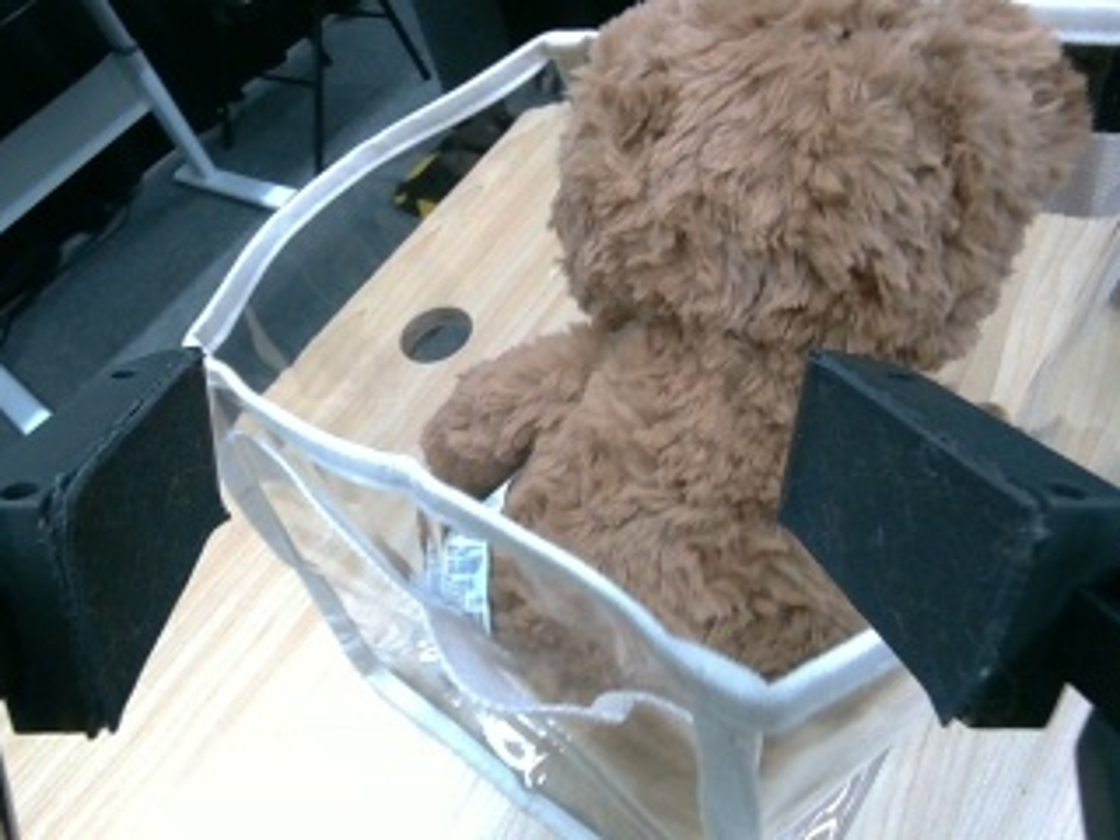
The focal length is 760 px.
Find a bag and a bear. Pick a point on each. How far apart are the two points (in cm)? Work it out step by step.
Bag: at (449, 509), depth ≈ 16.4 cm
Bear: at (743, 316), depth ≈ 19.8 cm
Offset across the image ≈ 8.9 cm
Depth offset = 19.8 - 16.4 = 3.4 cm
Total distance = √(offset across the image² + depth offset²) = √(8.9² + 3.4²) = 9.5 cm
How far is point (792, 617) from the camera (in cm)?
19.6
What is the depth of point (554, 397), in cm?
24.8
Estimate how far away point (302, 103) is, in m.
2.231
